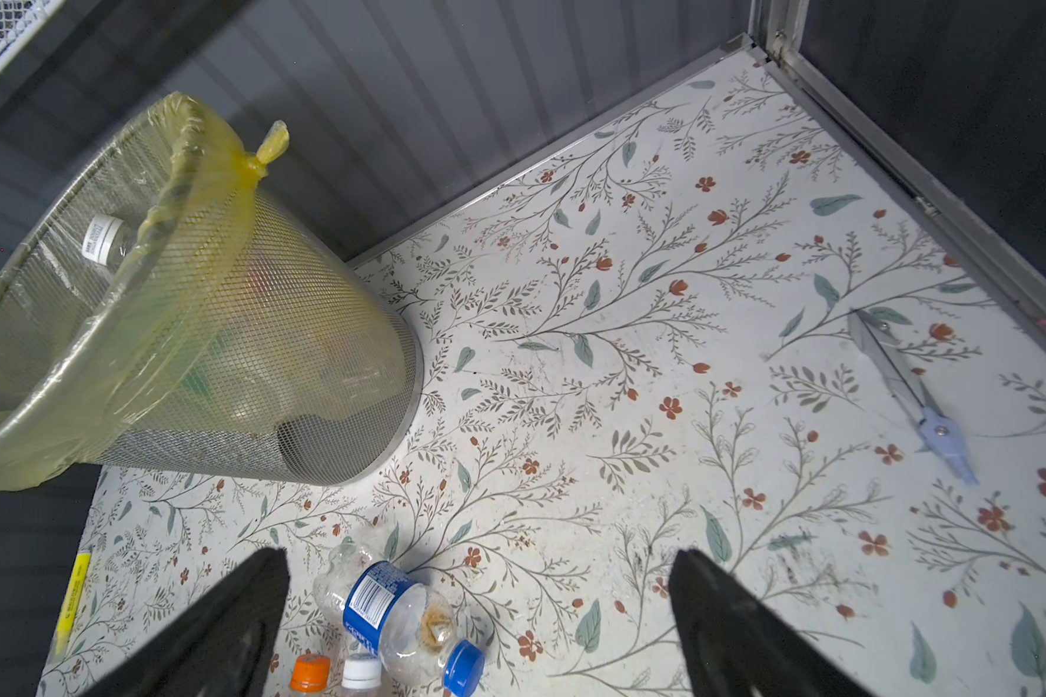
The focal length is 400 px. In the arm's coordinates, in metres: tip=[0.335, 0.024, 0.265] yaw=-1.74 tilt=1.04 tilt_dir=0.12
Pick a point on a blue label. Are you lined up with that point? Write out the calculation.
Blue label: pixel (384, 582)
Where the gripper would land, going straight down: (632, 581)
Offset right in the image ≈ -0.191 m
Offset up in the image ≈ -0.002 m
Image right, in the arm's axes = (cos(yaw), sin(yaw)) = (cos(-1.74), sin(-1.74)) = (-0.168, -0.986)
Image up, in the arm's axes = (-sin(yaw), cos(yaw)) = (0.986, -0.168)
Move = offset right × image right + offset up × image up = -0.191 × (-0.168, -0.986) + (-0.002) × (0.986, -0.168) = (0.030, 0.189) m
Goal = tip + move = (0.335, 0.024) + (0.030, 0.189) = (0.365, 0.213) m
Distance to move = √(0.030² + 0.189²) = 0.191 m
Lined up (within 0.02 m)? 0.191 ≥ 0.02, so no
